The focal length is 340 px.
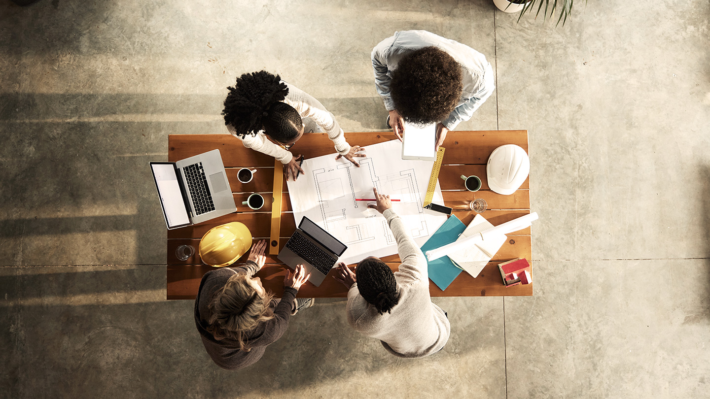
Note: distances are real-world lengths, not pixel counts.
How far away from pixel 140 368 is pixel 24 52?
2.57 metres

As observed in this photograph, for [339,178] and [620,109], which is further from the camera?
[620,109]

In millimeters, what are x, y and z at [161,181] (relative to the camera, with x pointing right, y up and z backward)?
(-930, 87, -1630)

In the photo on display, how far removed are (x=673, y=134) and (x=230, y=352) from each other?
3.32 metres

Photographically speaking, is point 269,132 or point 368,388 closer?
point 269,132

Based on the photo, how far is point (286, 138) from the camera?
144cm

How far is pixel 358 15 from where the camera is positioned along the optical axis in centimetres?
259

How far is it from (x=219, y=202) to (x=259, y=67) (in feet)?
4.42

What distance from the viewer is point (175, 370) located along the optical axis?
241 centimetres

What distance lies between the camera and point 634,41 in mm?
2566

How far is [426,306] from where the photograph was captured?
59.4 inches

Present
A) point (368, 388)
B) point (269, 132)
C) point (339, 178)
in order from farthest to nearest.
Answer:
point (368, 388), point (339, 178), point (269, 132)

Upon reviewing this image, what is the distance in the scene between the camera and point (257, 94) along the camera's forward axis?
1.37 metres

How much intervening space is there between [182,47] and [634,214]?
11.8 feet

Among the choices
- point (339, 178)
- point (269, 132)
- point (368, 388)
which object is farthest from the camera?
point (368, 388)

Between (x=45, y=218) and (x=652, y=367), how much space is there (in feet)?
14.9

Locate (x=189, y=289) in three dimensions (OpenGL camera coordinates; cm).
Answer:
(-84, -46, -172)

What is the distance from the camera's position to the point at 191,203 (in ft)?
5.52

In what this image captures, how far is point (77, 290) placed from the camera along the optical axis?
248cm

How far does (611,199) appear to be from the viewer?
8.16ft

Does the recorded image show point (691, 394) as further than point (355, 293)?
Yes

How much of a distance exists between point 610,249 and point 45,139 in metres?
4.29

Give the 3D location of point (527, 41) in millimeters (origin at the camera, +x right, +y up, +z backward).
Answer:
(1305, 1197, -2562)
